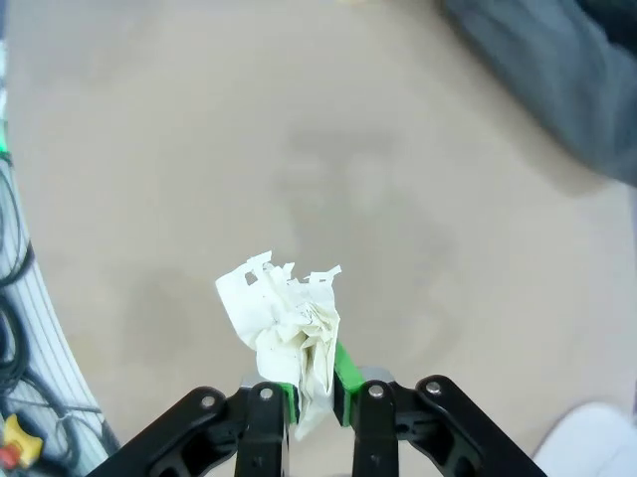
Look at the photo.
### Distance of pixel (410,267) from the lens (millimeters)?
About 279 mm.

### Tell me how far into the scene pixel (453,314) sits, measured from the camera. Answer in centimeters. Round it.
About 28 cm.

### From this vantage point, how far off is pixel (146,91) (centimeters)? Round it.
About 26 cm.

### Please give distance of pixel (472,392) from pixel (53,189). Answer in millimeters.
About 436 mm.

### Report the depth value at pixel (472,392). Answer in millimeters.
About 295 mm.

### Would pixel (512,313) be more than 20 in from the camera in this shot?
No.

